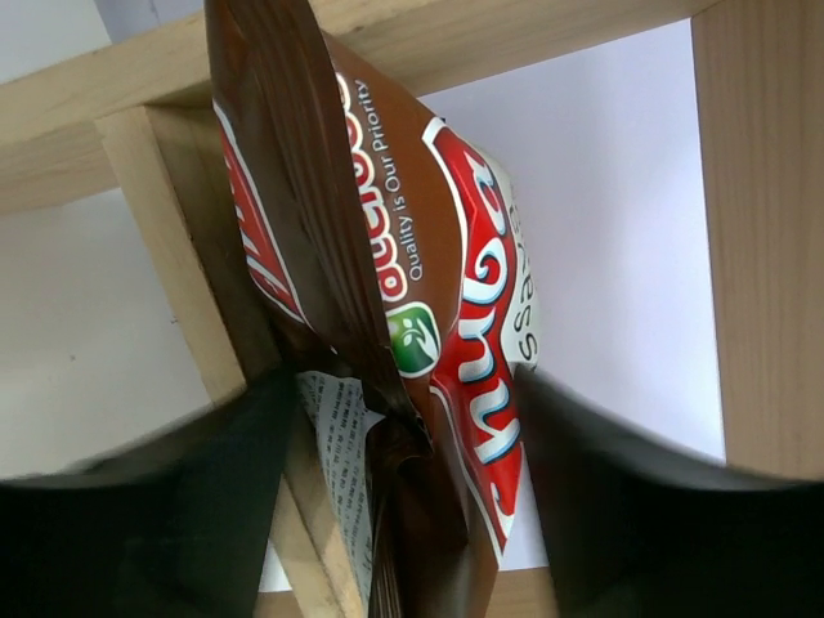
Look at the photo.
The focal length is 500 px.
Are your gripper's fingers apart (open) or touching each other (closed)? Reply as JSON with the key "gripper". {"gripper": "open"}
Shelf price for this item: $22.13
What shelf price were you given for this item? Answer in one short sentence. The shelf price is $22.13.
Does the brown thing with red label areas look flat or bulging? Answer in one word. Bulging
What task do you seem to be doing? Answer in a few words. Picking up or placing a snack packet
